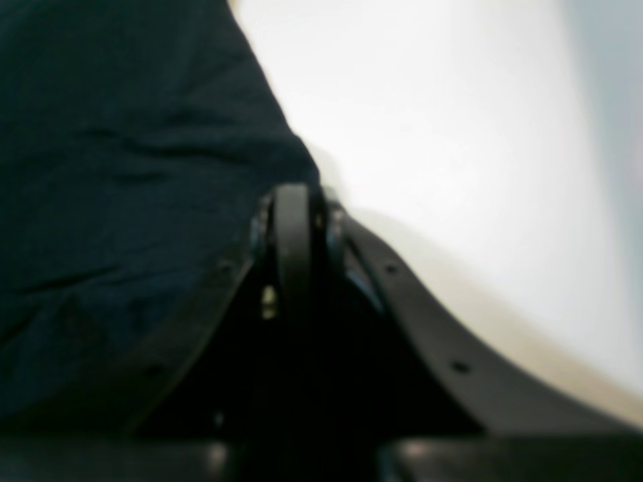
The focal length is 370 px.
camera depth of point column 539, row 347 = 10.3 cm
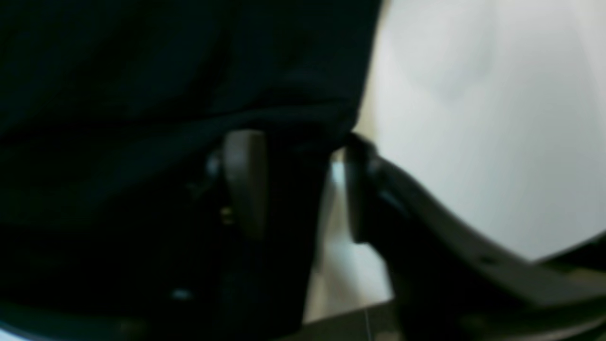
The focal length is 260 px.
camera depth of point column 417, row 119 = 13.2 cm
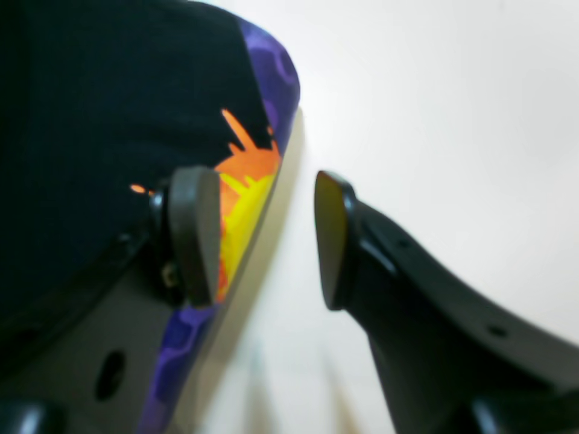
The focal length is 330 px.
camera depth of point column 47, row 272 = 16.4 cm
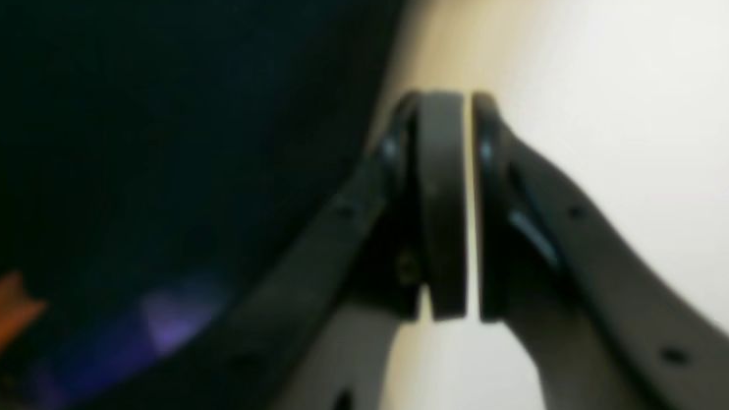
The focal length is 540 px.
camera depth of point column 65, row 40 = 19.7 cm
